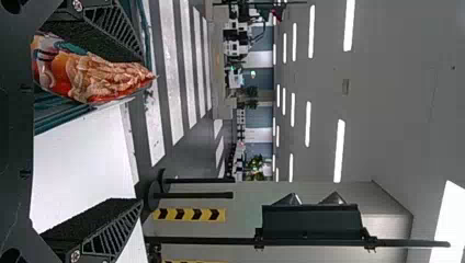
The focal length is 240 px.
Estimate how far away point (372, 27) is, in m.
3.110
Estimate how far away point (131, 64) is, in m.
0.351
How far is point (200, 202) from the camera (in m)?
2.732
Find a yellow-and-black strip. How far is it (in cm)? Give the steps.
Position in the image: (188, 215)
Edges: (154, 215), (225, 215)
Size in the image = 225 - 154 = 71 px
Real size ≈ 77.6 cm
Depth = focal length · real size / size in the image = 240 · 77.6 / 71 = 262.3 cm
